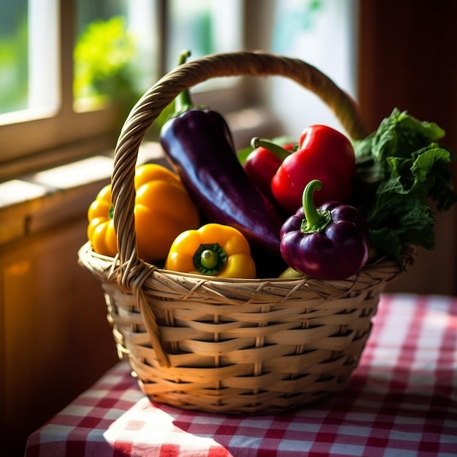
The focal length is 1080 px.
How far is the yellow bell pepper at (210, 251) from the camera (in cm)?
91.7
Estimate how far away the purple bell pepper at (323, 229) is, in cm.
87.6
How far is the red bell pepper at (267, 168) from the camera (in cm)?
102.9
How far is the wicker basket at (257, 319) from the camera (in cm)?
91.1
